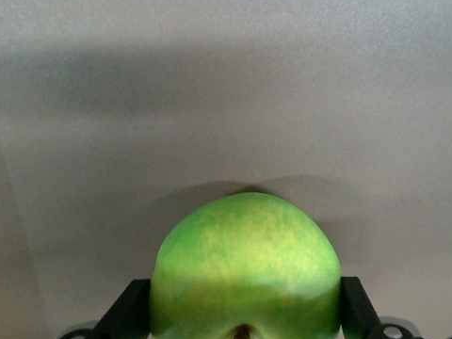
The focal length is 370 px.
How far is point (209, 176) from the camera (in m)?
0.181
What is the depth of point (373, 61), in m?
0.165
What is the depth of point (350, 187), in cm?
18.5
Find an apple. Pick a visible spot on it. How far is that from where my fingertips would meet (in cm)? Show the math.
Where the fingertips would meet: at (245, 288), depth ≈ 16.4 cm
Apple: at (245, 282), depth ≈ 12.5 cm
Ahead = object depth - fingertip depth = 12.5 - 16.4 = -3.9 cm
Right of the fingertips ≈ 0.2 cm
Down from the fingertips ≈ -1.7 cm
Straight-line distance = √(ahead² + right² + down²) = √((-3.9)² + 0.2² + (-1.7)²) = 4.3 cm
